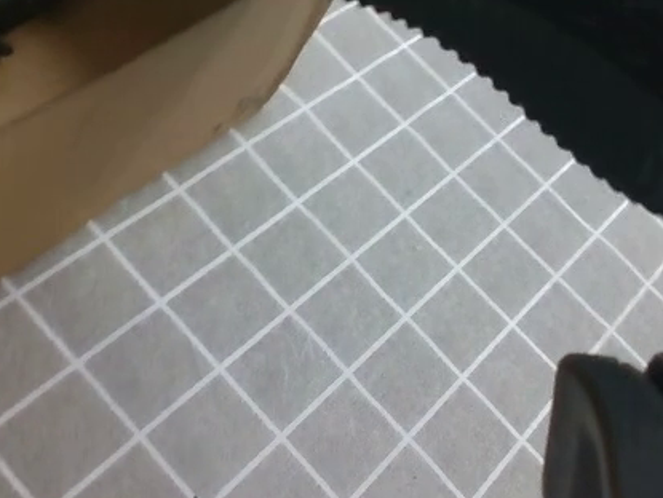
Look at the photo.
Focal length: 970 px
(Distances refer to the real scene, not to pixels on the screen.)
Question: Give me the direct distance from the point at 245,474 to the point at 643,144.
Answer: 21.4 centimeters.

Question: Which one is closer to the lens, the point at 643,144 or the point at 66,219, in this image?
Answer: The point at 643,144.

Question: The point at 245,474 is how far from the camera?
Answer: 40.0 centimeters.

